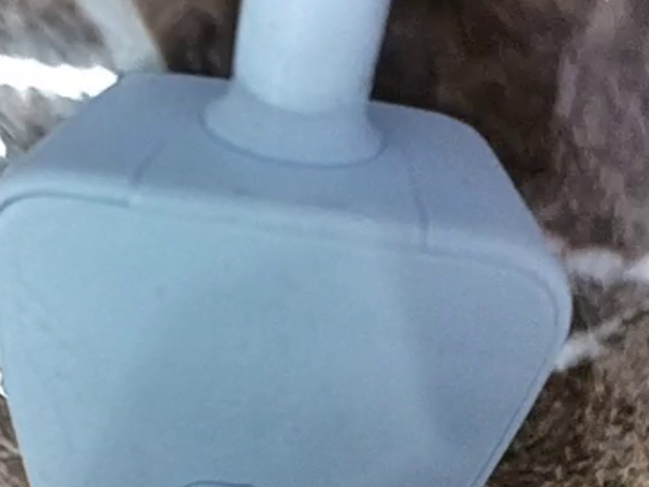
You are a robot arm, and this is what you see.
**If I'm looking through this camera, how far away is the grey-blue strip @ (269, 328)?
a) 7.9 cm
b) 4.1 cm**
b

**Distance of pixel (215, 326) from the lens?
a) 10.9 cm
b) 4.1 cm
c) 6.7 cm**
b

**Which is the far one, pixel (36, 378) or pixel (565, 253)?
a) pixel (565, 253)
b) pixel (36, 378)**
a

